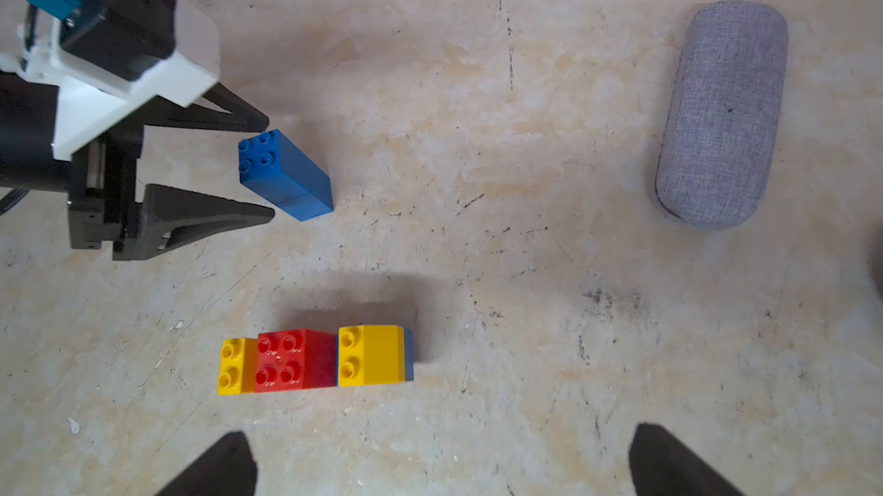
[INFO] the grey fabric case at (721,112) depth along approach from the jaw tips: 20.2 centimeters.
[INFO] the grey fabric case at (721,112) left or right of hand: Right.
